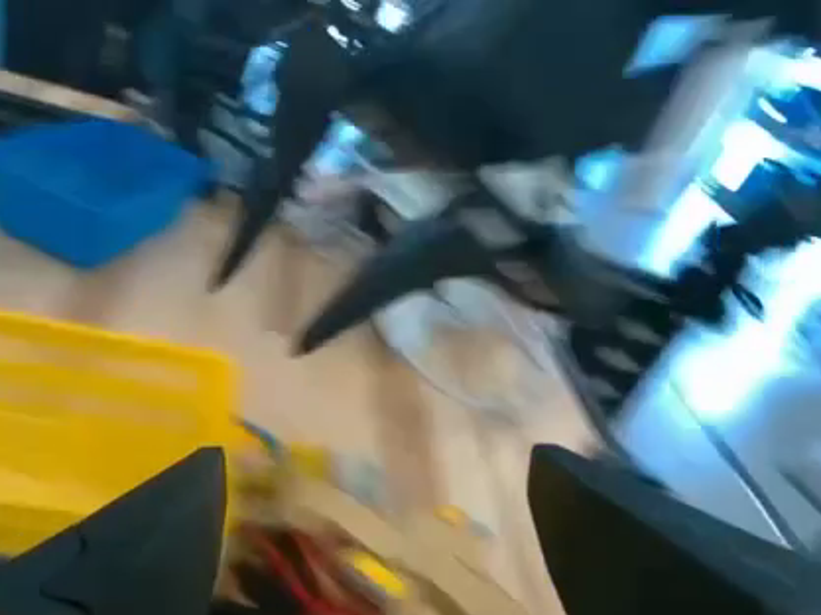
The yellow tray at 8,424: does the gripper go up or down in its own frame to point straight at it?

You'd move down.

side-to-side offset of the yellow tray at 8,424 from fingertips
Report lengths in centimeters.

Maybe 17.4 cm to the left.

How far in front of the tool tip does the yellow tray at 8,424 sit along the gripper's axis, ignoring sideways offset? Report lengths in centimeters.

It's 19.8 cm.

